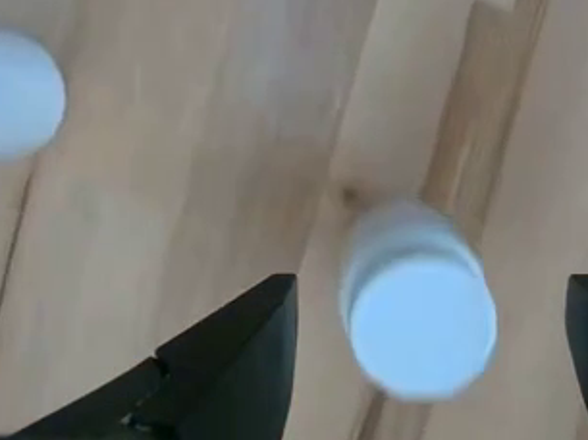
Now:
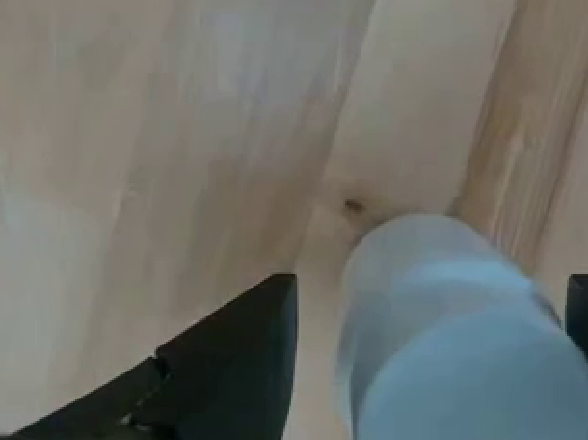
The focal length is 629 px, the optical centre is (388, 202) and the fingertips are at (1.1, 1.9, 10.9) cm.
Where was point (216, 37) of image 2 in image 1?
[250, 77]
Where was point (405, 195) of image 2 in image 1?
[386, 186]
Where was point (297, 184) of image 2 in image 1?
[309, 182]
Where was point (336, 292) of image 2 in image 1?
[337, 259]
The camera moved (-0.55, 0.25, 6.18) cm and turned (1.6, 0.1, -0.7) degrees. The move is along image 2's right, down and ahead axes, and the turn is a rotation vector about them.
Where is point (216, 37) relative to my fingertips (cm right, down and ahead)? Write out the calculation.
Same point in image 1: (250, 77)
Lens distortion: small
With the camera's turn undone = (250, 77) rotated by (-1.6, -0.1, 0.7) degrees = (251, 93)
Parallax in y = 93 - 37 = 56 px
Pixels from centre = 93 - 202 = -109 px
Depth = (focal length * move down - pixels from centre * move ahead) / parallax = (629 * 0.25 - (-109) * 6.18) / 56 = (157.25 - (-673.62)) / 56 = 830.87 / 56 = 14.8 cm
Right of the camera = (x - centre x) * depth / focal length = (216 - 388) * 14.8 / 629 = -4.0 cm
Down from the camera = (y - centre y) * depth / focal length = (37 - 202) * 14.8 / 629 = -3.9 cm
Offset = (right, down, depth) - fingertips = (-4.0, -3.9, 14.8) - (1.1, 1.9, 10.9) = (-5.1, -5.8, 3.9) cm
Is that point where the fingertips would close? no
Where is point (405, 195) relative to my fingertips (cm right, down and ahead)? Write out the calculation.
Same point in image 1: (386, 186)
Lens distortion: small, but the point shifts too little to triangulate reliably
Estimated depth: about 15.1 cm
Right of the camera = (x - centre x) * depth / focal length = (405 - 388) * 15.1 / 629 = 0.4 cm
Down from the camera = (y - centre y) * depth / focal length = (195 - 202) * 15.1 / 629 = -0.2 cm
Offset = (right, down, depth) - fingertips = (0.4, -0.2, 15.1) - (1.1, 1.9, 10.9) = (-0.7, -2.1, 4.2) cm
Is that point where the fingertips would close? no
